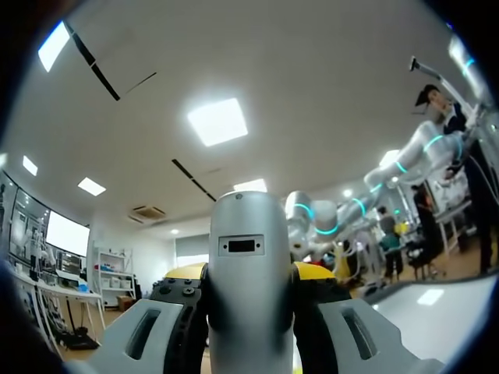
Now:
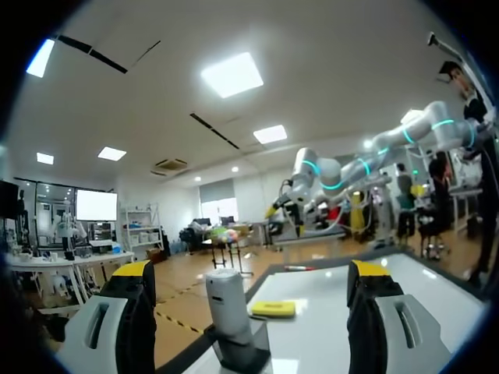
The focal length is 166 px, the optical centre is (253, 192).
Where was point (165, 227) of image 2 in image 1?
[138, 277]
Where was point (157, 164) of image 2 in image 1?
[135, 209]
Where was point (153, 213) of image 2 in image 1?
[126, 260]
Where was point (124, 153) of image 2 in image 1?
[103, 189]
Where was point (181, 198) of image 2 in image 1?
[156, 248]
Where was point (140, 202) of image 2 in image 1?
[114, 246]
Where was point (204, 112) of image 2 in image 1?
[186, 159]
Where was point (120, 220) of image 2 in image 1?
[92, 258]
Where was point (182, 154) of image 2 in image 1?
[160, 203]
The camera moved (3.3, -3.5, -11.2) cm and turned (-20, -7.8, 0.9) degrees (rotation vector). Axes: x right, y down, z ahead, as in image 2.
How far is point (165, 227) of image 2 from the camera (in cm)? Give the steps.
Same point in image 1: (138, 277)
Lens distortion: too large to triangulate
Estimated depth ~ 467.8 cm
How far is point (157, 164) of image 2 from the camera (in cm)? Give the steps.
Same point in image 1: (135, 209)
Lens distortion: too large to triangulate
Estimated depth ~ 372.8 cm
